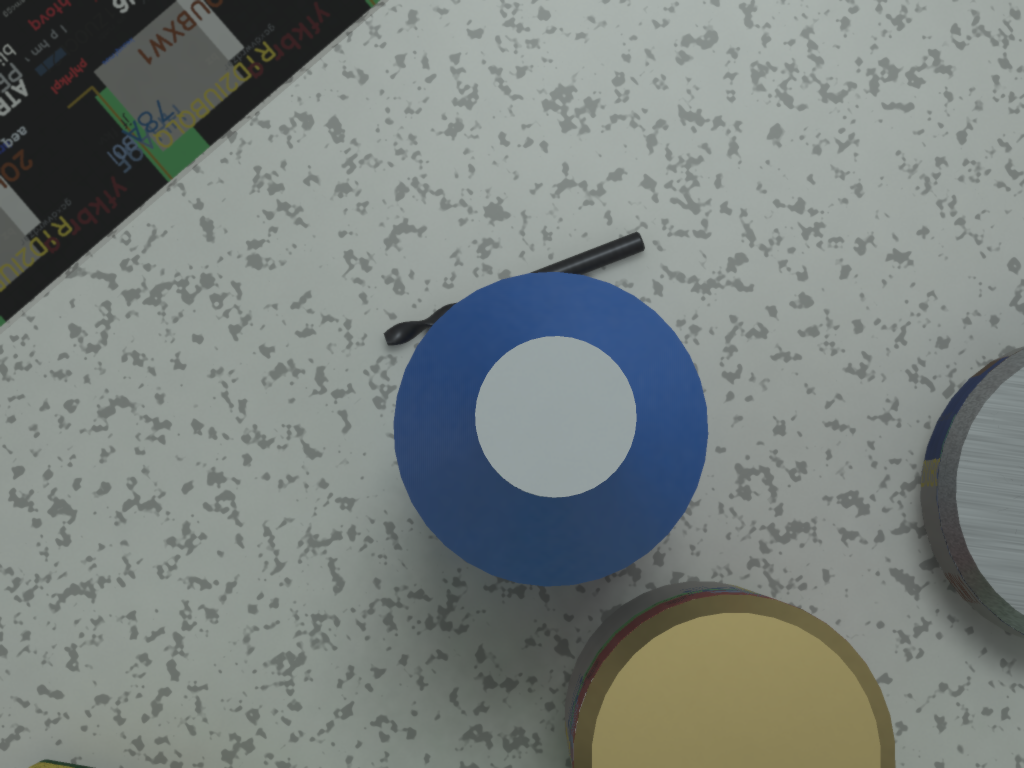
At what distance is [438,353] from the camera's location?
0.49 meters

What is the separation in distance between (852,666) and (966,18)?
0.21 metres

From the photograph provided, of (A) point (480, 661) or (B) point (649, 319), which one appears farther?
(A) point (480, 661)

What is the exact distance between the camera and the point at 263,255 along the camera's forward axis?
25.83 inches

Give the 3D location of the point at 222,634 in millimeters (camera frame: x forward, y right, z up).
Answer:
(651, -80, -69)

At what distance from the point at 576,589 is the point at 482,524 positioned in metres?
0.17

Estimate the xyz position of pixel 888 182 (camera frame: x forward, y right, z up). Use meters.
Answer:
(0.657, 0.105, 0.056)

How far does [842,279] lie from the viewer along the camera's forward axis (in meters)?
0.66

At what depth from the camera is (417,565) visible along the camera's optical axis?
0.65 m

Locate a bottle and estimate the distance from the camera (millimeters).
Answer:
[550,429], 439 millimeters

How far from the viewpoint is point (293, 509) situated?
65.2cm

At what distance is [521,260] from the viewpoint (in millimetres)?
656

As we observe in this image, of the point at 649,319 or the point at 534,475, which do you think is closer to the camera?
the point at 534,475

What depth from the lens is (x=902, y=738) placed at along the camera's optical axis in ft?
2.13

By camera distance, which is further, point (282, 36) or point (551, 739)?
point (282, 36)

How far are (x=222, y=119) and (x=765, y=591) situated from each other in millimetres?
1009

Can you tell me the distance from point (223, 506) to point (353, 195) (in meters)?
0.09

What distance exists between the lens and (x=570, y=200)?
65.7 cm
